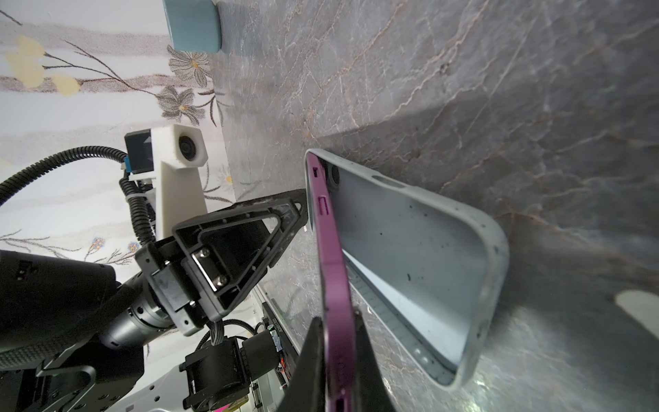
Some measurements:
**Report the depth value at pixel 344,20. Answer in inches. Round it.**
About 5 in from the camera.

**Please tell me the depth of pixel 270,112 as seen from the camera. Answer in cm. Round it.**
Roughly 27 cm.

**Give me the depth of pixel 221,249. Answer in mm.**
Roughly 166 mm from the viewpoint.

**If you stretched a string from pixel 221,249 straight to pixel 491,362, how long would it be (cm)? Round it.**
About 17 cm.

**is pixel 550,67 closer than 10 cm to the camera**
yep

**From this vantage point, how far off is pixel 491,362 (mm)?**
Roughly 99 mm.

